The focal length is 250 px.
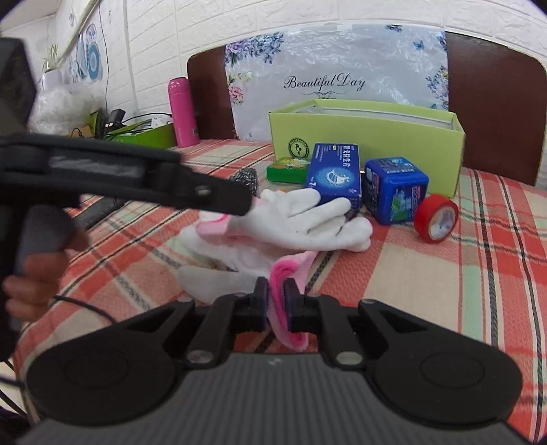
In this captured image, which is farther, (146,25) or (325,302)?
(146,25)

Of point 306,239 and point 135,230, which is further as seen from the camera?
point 135,230

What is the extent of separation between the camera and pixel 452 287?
16.3cm

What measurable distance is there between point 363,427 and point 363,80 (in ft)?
1.576

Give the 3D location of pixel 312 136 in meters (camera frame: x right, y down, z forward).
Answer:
(0.054, -0.118, 0.337)

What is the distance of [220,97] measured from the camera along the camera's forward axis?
58.1cm

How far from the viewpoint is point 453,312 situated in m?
0.144

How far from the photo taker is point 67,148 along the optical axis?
0.208 ft

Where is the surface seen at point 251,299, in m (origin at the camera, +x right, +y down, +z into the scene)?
(-0.009, 0.030, 0.096)

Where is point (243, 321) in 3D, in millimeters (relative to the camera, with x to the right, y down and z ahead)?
(-11, 36, 86)

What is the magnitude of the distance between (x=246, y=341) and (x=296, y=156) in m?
0.287

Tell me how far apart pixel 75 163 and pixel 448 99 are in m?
0.479

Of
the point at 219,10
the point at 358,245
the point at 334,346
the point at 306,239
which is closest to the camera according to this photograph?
the point at 334,346

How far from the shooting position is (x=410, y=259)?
197 millimetres

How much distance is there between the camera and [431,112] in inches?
13.41

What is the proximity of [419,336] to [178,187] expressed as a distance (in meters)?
0.096

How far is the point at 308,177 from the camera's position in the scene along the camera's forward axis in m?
0.253

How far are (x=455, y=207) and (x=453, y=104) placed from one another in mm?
259

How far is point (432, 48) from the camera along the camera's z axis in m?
0.287

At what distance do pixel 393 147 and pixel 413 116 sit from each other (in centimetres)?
15.3

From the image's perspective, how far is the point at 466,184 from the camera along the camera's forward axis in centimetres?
28.8

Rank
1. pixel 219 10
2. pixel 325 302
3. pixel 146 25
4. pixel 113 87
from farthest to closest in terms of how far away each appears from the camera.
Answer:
1. pixel 113 87
2. pixel 146 25
3. pixel 219 10
4. pixel 325 302

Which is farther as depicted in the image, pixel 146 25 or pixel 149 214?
pixel 146 25
